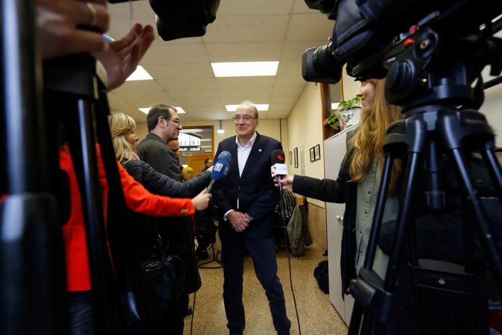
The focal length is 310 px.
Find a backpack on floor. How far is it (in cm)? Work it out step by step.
Location: (322, 275)
Opposite edges: (321, 260), (325, 293)
Span in pixels = sqrt((325 - 321)**2 + (293 - 260)**2) = 33 px
Actual span ~ 31.4 cm
Distance = focal length * actual span / span in pixels = 310 * 31.4 / 33 = 295.0 cm
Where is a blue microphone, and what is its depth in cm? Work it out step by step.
Location: (218, 173)
Opposite edges: (208, 192), (229, 153)
Span in pixels = sqrt((229 - 208)**2 + (192 - 153)**2) = 44 px
Actual span ~ 26.9 cm
Distance = focal length * actual span / span in pixels = 310 * 26.9 / 44 = 189.5 cm
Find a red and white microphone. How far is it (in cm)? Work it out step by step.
Location: (278, 164)
Opposite edges: (277, 149), (279, 180)
Span in pixels = sqrt((279 - 277)**2 + (180 - 149)**2) = 31 px
Actual span ~ 19.4 cm
Distance = focal length * actual span / span in pixels = 310 * 19.4 / 31 = 194.0 cm
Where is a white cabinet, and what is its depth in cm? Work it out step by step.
Location: (336, 224)
Opposite edges: (333, 135), (347, 324)
Span in pixels = sqrt((347 - 333)**2 + (324 - 135)**2) = 190 px
Actual span ~ 147.6 cm
Distance = focal length * actual span / span in pixels = 310 * 147.6 / 190 = 240.8 cm
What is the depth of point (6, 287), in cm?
54.5
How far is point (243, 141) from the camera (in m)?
2.50
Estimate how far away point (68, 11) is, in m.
0.67
